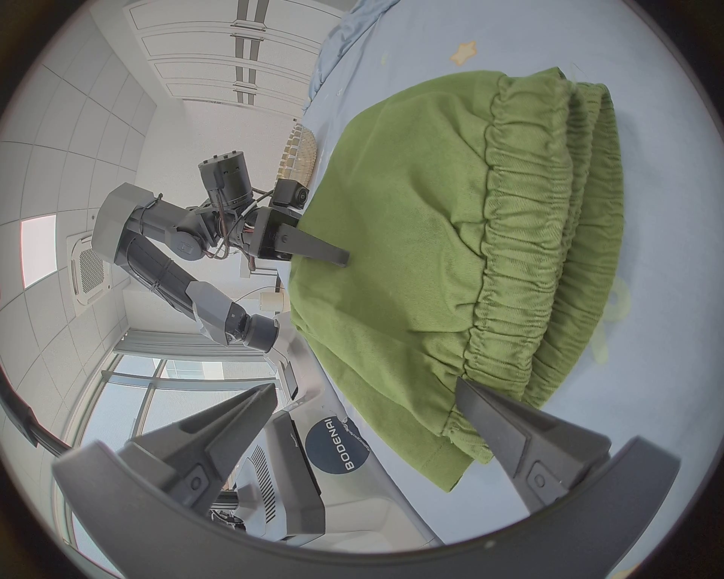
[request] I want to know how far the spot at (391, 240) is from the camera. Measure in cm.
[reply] 14.0
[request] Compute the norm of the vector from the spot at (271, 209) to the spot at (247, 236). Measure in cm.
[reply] 6.6
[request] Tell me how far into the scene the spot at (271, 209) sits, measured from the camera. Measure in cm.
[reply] 16.8
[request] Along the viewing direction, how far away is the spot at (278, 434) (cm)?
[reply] 20.0
